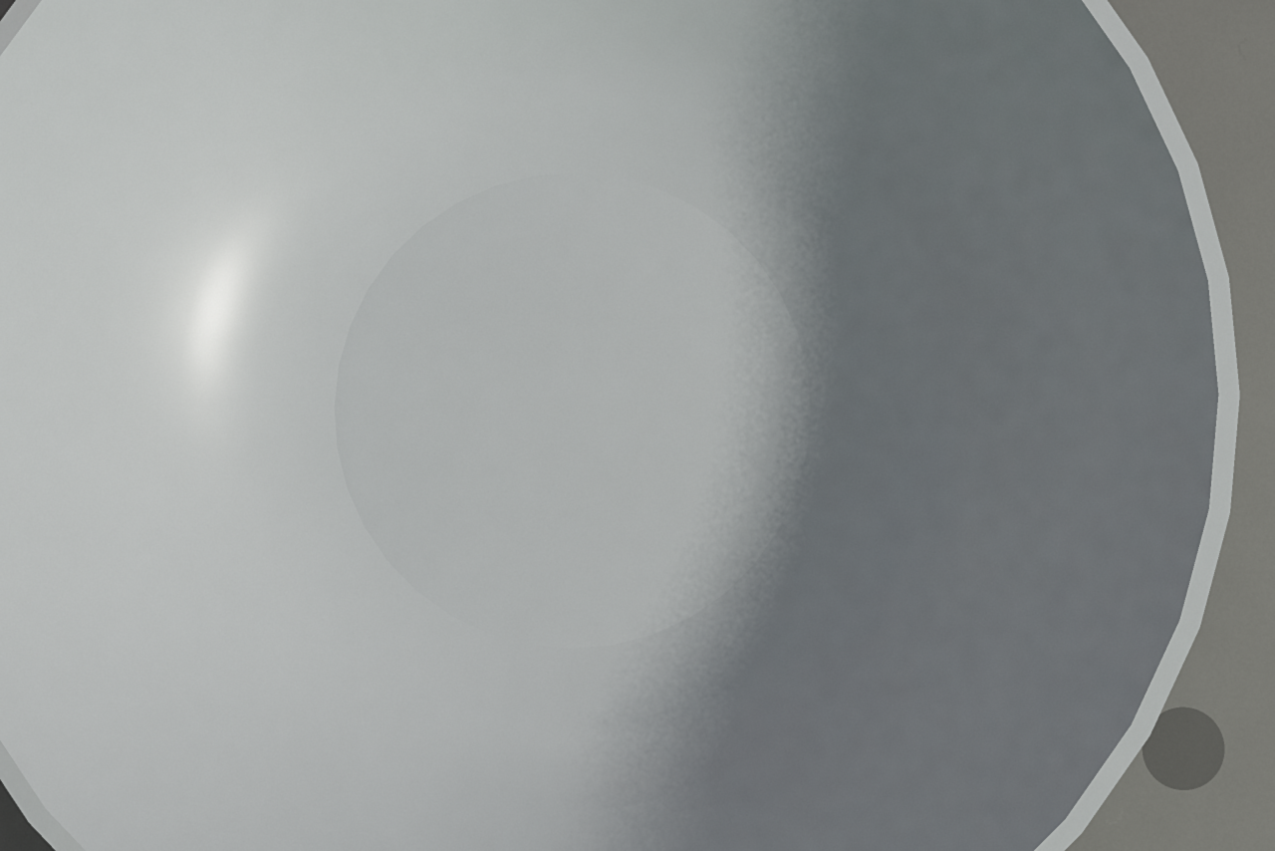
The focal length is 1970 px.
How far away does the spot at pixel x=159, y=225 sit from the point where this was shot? ~31.5 centimeters
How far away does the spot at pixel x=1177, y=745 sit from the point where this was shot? ~33.1 centimeters
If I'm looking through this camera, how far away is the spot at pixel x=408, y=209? ~33.1 centimeters
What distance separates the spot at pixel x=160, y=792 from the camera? ~29.4 centimeters
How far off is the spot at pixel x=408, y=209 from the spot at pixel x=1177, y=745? ~15.7 centimeters
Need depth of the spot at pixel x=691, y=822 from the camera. ~31.2 centimeters
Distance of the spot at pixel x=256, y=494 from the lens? ~32.6 centimeters
